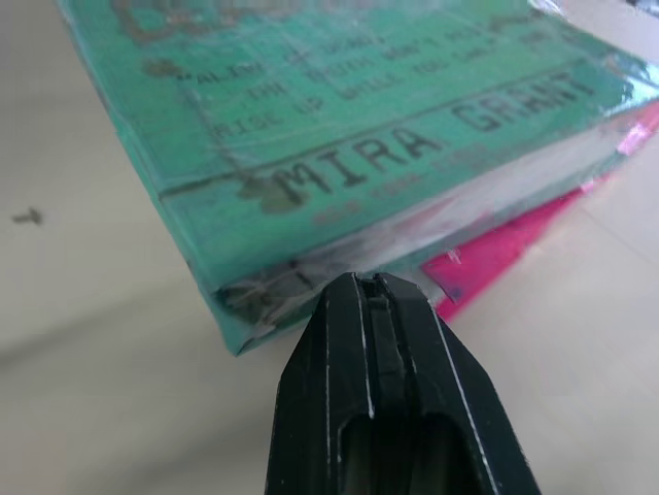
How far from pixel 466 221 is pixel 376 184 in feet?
0.156

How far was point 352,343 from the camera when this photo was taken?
0.213 feet

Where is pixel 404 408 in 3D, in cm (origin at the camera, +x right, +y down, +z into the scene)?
(1.1, 2.3, 5.8)

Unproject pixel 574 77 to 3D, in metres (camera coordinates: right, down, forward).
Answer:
(0.084, -0.057, 0.135)

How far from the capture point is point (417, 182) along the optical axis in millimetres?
98

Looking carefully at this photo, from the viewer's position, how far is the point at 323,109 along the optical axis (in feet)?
0.365

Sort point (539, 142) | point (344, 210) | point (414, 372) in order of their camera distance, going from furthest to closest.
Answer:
point (539, 142), point (344, 210), point (414, 372)

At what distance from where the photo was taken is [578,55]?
14.4 cm

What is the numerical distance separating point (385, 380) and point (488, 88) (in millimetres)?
104

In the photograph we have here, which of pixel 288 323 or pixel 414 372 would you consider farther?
pixel 288 323

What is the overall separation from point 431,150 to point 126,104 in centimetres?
8.2

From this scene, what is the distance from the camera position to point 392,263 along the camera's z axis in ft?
0.376

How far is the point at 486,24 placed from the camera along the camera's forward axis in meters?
0.153

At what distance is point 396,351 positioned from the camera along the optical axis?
0.065m

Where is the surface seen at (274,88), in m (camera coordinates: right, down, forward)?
(-0.015, -0.047, 0.119)

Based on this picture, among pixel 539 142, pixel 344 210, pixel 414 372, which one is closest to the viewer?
pixel 414 372

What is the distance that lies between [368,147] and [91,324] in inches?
4.04

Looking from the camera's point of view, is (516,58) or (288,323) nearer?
(288,323)

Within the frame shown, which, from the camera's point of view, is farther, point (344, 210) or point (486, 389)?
point (344, 210)

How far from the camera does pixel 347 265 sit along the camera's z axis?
9.9 cm

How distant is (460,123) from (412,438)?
8.7cm

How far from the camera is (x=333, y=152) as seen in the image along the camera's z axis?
9.9 centimetres

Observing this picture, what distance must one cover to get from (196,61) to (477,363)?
0.117m
